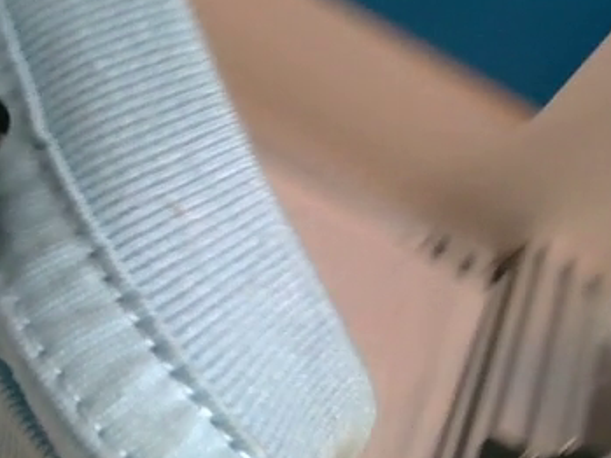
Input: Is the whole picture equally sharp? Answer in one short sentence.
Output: No, the left side is fairly sharp while the right side and background are blurry.
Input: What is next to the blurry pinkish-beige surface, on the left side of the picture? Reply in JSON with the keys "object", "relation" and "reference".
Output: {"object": "pale blue ribbed fabric item", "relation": "next to", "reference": "blurry pinkish-beige surface"}
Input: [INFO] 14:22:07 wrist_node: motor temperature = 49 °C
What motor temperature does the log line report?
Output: 49 °C
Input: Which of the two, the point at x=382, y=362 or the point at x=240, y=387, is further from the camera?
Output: The point at x=382, y=362 is farther.
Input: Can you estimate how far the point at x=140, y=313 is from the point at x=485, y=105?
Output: They're about 57.4 cm apart.
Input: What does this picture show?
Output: It is a close-up of a pale blue ribbed fabric item with stitched seams, in front of a blurry pinkish-beige surface with dark slots or stripes at the right and a patch of dark blue at the top.
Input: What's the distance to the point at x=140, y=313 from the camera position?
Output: It's about 6.1 cm away.
